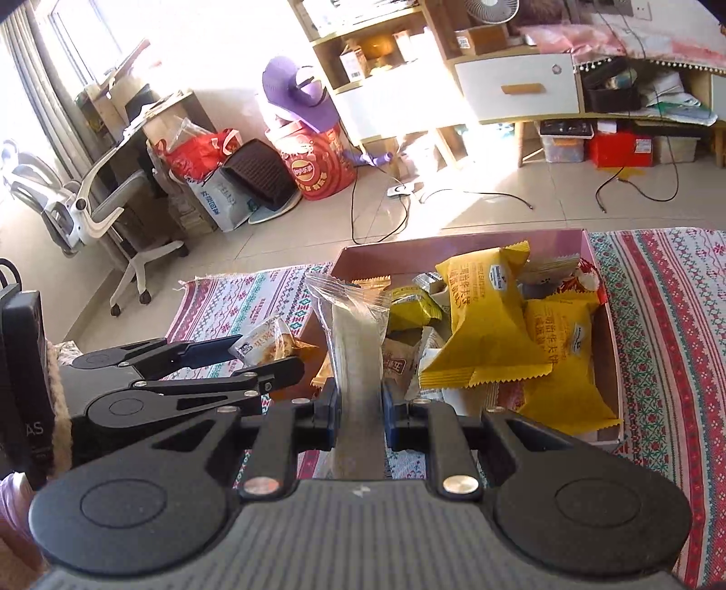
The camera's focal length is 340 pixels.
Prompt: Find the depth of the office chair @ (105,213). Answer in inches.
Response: Relative to the camera, the office chair @ (105,213) sits at a depth of 46.3 inches.

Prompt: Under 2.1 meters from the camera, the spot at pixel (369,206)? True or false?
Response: True

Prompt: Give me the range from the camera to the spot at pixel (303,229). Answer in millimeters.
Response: Seen from the camera, the spot at pixel (303,229) lies at a depth of 1233 millimeters.

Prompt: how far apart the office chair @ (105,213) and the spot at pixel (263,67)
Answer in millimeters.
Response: The distance of the office chair @ (105,213) from the spot at pixel (263,67) is about 956 millimeters.

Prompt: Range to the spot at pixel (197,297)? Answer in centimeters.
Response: The depth of the spot at pixel (197,297) is 50.9 centimeters.

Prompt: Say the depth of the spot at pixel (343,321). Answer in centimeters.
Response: In this image, the depth of the spot at pixel (343,321) is roughly 14.1 centimeters.

